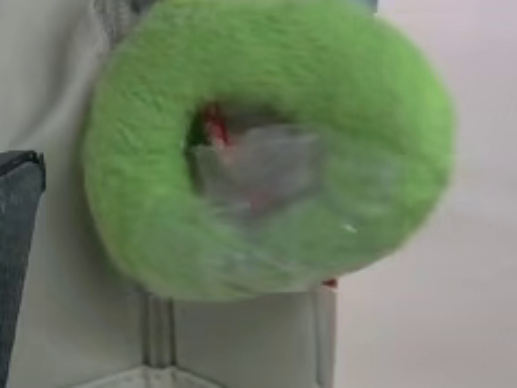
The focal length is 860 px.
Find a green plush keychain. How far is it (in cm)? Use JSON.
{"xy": [315, 62], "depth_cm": 14.4}
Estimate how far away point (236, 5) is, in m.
0.152
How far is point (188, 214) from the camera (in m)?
0.148
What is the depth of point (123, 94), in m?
0.154
